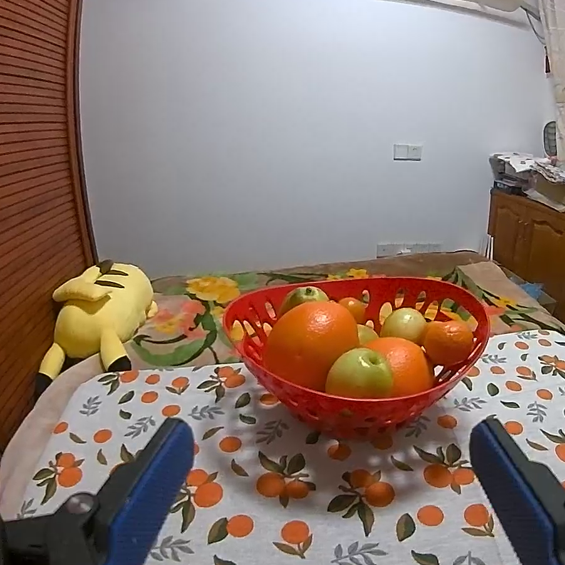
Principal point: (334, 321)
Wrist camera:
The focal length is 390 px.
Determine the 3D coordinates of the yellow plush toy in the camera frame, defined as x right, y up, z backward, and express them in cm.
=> (-59.0, 4.2, -88.9)
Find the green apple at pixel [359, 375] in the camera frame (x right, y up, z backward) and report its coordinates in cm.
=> (1.9, -4.2, -27.8)
